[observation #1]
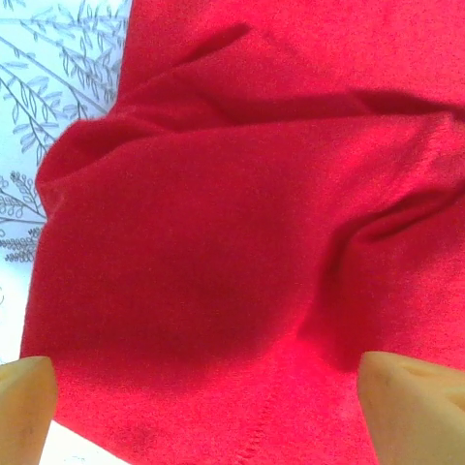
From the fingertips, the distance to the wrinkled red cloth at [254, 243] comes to 4.0 cm.
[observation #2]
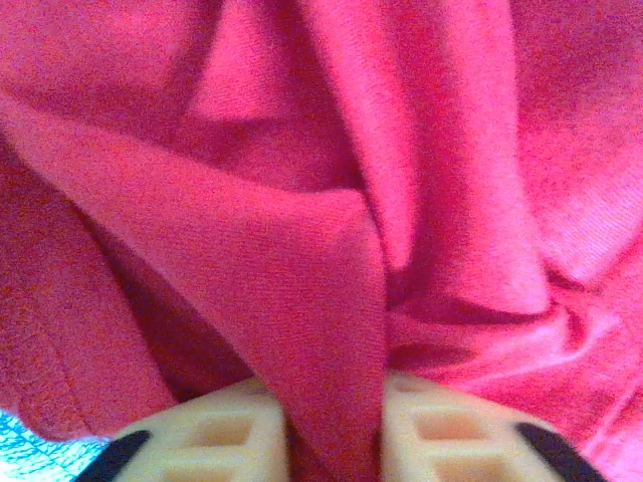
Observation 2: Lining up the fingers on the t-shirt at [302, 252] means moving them 0.6 cm to the left and 3.8 cm up.
